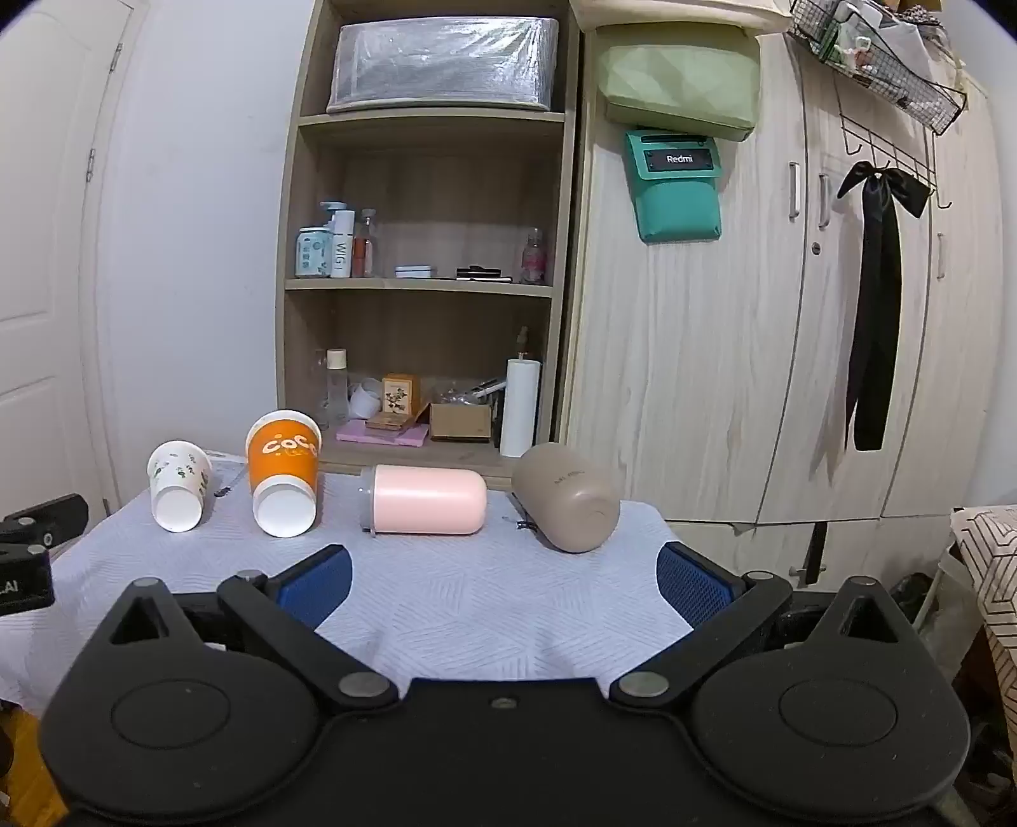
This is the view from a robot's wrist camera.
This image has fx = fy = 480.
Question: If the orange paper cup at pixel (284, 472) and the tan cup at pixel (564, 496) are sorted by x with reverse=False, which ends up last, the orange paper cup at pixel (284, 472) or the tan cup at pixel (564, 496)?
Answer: The tan cup.

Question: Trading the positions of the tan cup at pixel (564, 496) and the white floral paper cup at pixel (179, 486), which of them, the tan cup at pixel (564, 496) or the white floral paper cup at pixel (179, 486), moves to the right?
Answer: The white floral paper cup.

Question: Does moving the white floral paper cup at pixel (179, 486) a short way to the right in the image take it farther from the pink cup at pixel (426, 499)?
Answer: No.

